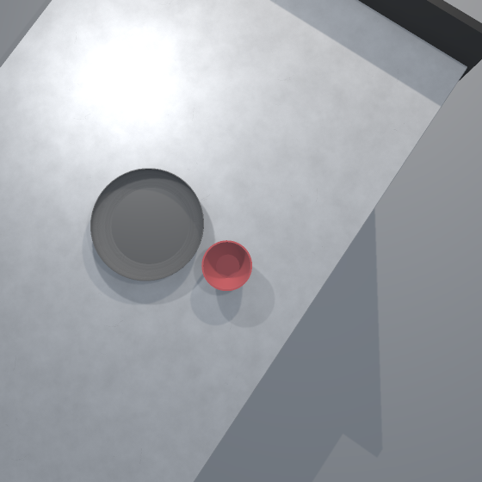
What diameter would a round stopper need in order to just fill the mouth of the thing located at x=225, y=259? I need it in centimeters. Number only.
10.6
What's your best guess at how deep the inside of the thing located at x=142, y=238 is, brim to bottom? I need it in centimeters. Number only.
2.8
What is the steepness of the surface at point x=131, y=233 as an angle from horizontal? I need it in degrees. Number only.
0
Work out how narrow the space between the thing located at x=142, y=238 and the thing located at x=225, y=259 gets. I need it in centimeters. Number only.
2.3
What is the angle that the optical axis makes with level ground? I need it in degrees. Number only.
84
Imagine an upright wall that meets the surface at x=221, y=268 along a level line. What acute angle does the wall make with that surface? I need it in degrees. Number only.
89
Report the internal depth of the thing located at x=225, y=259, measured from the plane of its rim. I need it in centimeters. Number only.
4.0
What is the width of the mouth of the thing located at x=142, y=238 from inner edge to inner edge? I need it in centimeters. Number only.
25.9
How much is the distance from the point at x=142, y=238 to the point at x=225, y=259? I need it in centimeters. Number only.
20.4
